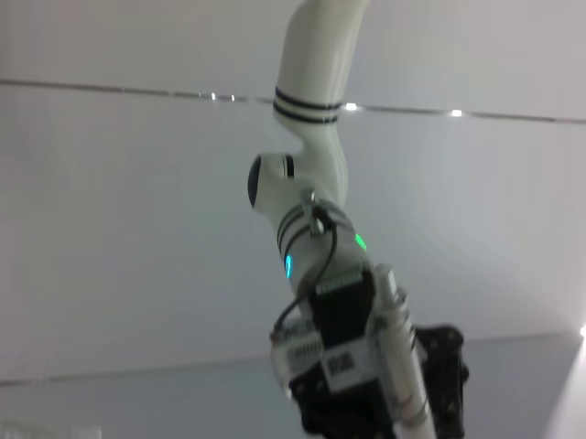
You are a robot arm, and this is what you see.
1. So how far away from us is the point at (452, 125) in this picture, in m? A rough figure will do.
0.84 metres from the camera.
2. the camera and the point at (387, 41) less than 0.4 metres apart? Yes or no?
No.
